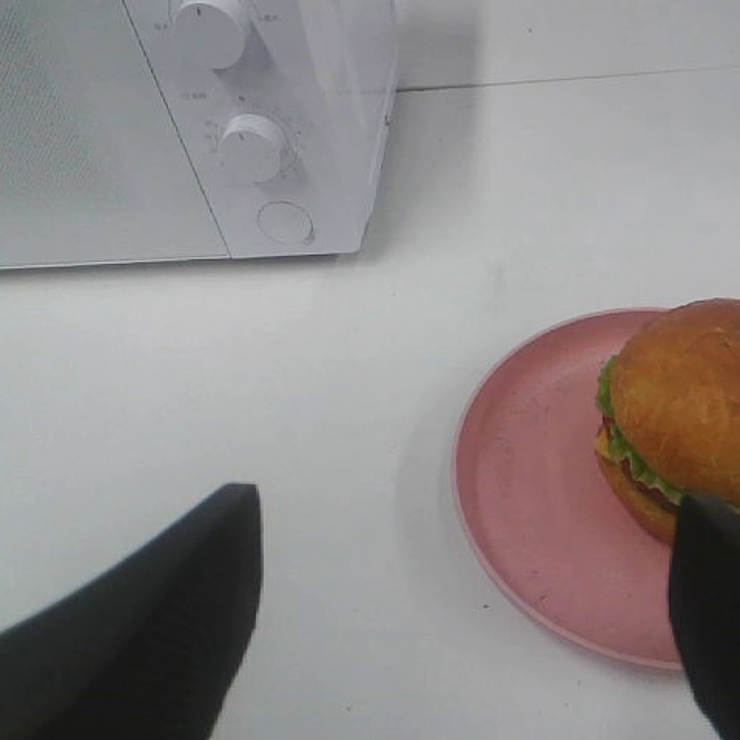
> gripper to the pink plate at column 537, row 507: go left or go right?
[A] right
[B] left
A
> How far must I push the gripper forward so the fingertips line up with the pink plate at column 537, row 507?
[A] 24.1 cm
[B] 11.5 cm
A
